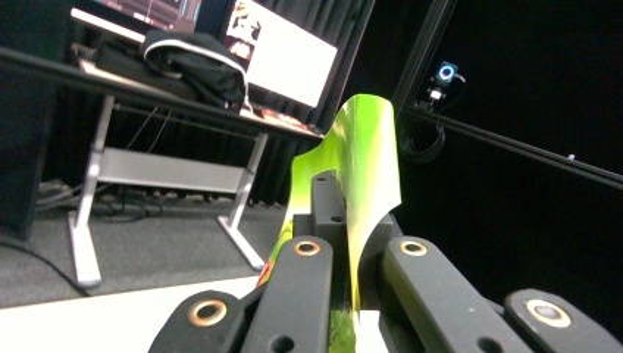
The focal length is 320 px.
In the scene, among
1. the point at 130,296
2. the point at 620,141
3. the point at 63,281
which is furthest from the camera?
the point at 63,281

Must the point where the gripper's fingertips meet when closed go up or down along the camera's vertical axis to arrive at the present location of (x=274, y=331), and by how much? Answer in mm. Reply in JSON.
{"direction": "down", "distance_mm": 17}

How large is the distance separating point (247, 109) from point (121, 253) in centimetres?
82.8

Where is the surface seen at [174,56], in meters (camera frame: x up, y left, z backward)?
(0.360, 0.412, -0.953)

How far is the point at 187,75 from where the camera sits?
982 millimetres

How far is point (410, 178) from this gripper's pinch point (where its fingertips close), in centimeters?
145.5

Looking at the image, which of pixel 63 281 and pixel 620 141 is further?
pixel 63 281

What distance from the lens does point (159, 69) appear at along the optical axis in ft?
3.120

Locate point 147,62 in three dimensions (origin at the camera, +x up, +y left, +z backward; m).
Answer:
(0.334, 0.479, -0.927)

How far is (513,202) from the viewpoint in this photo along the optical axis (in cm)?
116.1

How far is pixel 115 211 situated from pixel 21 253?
47.2cm

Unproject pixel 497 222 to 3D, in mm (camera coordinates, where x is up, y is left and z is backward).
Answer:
(-172, -697, -1189)

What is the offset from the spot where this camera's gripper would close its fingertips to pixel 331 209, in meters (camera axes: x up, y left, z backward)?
(-0.002, 0.004, 0.024)

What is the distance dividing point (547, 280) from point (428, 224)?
0.459 m

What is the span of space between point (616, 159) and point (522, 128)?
0.929 feet

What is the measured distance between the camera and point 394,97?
4.862 ft

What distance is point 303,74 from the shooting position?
1.723 metres

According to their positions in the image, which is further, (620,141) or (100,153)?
(100,153)

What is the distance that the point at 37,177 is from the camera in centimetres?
100.8

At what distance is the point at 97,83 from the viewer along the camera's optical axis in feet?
2.574

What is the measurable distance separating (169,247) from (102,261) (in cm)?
29.3

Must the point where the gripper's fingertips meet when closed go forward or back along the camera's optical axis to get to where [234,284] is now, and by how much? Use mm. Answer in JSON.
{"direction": "forward", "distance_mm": 306}

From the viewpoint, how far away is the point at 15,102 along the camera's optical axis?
948 mm

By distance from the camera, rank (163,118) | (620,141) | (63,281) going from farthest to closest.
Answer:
1. (163,118)
2. (63,281)
3. (620,141)

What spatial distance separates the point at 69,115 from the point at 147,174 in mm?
417

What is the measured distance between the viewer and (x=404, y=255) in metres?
0.069

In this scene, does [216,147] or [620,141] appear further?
[216,147]
